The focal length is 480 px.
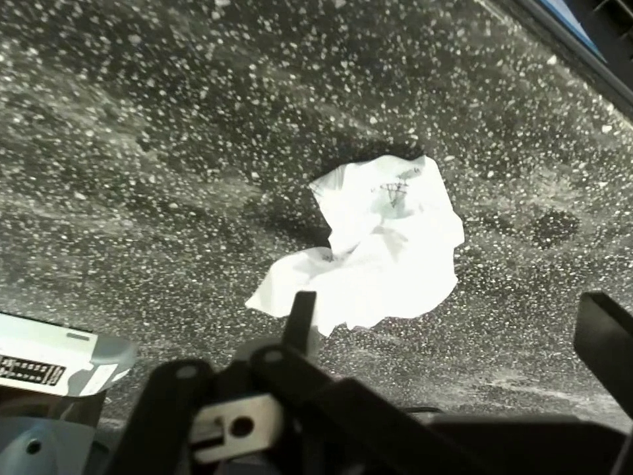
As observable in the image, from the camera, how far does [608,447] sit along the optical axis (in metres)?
0.083

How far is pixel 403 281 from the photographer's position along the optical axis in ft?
0.806

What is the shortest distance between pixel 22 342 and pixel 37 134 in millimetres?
180

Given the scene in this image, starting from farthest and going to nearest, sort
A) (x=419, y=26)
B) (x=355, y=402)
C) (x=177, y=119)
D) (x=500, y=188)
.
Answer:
(x=500, y=188)
(x=177, y=119)
(x=419, y=26)
(x=355, y=402)

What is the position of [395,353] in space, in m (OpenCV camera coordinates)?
(0.070, 0.103, 0.423)

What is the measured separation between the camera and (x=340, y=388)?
94 millimetres

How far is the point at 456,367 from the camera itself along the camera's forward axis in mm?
444

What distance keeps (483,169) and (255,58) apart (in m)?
0.129

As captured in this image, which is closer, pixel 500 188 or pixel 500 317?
pixel 500 188

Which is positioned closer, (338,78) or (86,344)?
(338,78)

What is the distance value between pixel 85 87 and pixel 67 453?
1.005 feet

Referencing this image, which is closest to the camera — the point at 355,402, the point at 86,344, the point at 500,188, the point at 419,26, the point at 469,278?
the point at 355,402

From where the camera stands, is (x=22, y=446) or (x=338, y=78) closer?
(x=338, y=78)

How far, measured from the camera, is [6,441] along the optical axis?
38.0 centimetres

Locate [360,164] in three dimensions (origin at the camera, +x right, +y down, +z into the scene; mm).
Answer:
(22, -36, 238)

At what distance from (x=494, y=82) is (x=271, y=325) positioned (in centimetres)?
24.2

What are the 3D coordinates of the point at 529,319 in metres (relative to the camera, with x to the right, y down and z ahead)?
(0.170, 0.066, 0.373)

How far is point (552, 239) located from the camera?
11.59 inches

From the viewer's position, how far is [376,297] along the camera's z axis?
251mm

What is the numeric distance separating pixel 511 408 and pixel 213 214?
1.415 ft

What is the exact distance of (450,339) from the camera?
0.400 m

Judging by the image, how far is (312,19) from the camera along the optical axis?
19.0 centimetres

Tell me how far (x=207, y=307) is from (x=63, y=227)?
0.109 meters
